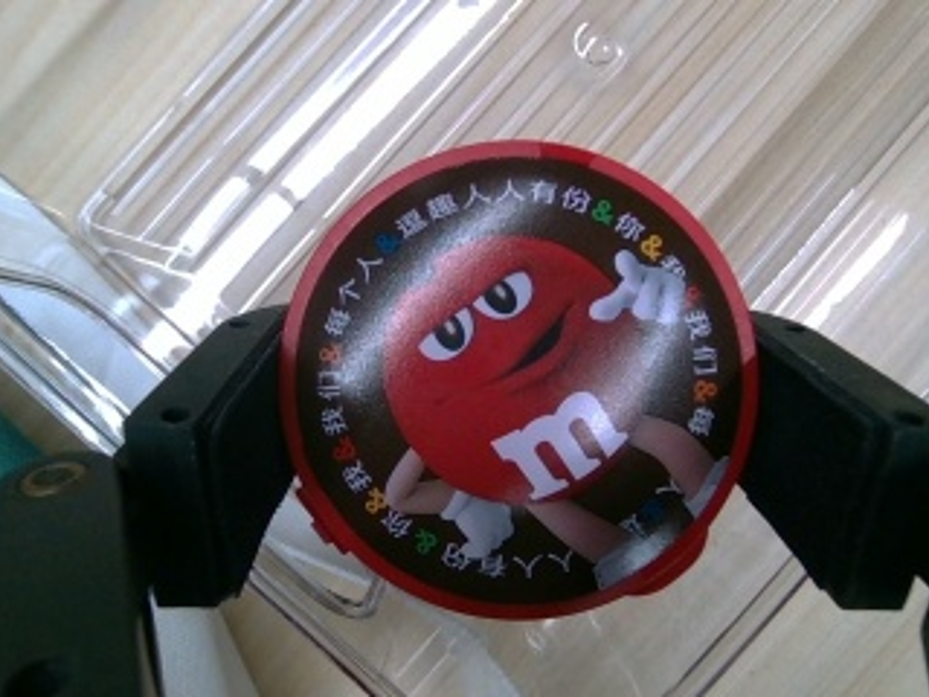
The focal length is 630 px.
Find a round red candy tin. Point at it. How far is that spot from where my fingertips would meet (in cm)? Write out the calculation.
Where the fingertips would meet: pixel (518, 390), depth ≈ 11.4 cm
Round red candy tin: pixel (518, 349), depth ≈ 7.2 cm
Ahead = object depth − fingertip depth = 7.2 − 11.4 = -4.2 cm
Right of the fingertips ≈ -0.3 cm
Down from the fingertips ≈ -0.7 cm
Total distance = √(ahead² + right² + down²) = √((-4.2)² + (-0.3)² + (-0.7)²) = 4.3 cm
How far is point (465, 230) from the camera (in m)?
0.074
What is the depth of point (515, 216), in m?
0.074
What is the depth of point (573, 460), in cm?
7.2
